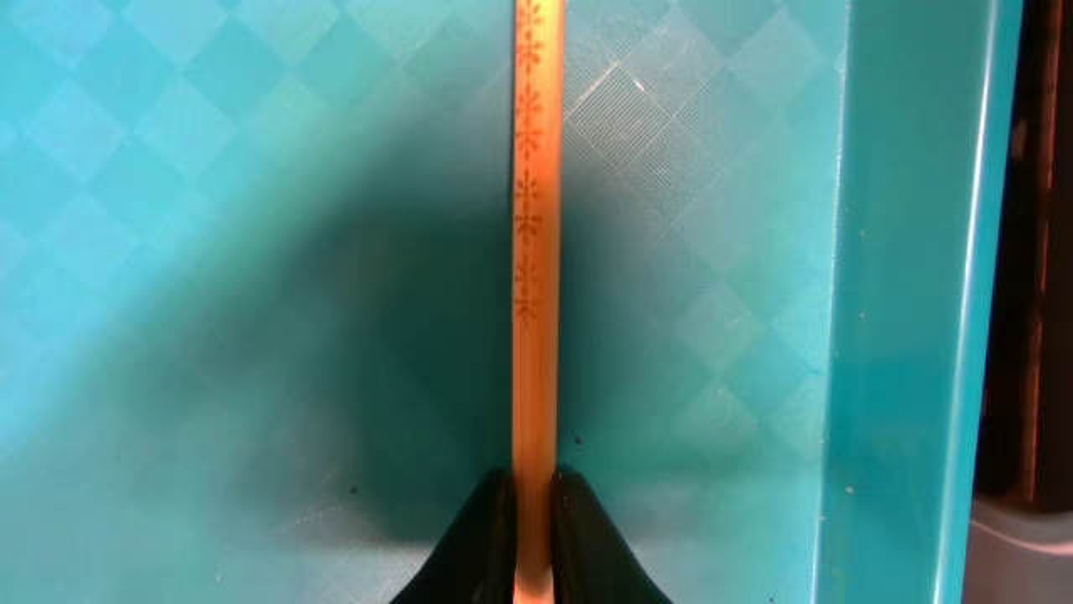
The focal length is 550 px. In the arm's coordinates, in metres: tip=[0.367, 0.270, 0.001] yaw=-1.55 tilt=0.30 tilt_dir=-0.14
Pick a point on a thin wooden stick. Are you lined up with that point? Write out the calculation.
Thin wooden stick: pixel (539, 27)
Going straight down, the gripper lands at: (530, 499)
Offset right in the picture ≈ 0.001 m
Offset up in the picture ≈ 0.078 m
Picture right, in the arm's axes = (cos(yaw), sin(yaw)) = (cos(-1.55), sin(-1.55)) = (0.021, -1.000)
Picture up, in the arm's axes = (-sin(yaw), cos(yaw)) = (1.000, 0.021)
Move = offset right × picture right + offset up × picture up = 0.001 × (0.021, -1.000) + 0.078 × (1.000, 0.021) = (0.078, 0.001) m
Goal = tip + move = (0.367, 0.270) + (0.078, 0.001) = (0.445, 0.271) m
Length of the move = √(0.078² + 0.001²) = 0.078 m
Lined up (within 0.02 m)? 0.078 ≥ 0.02, so no
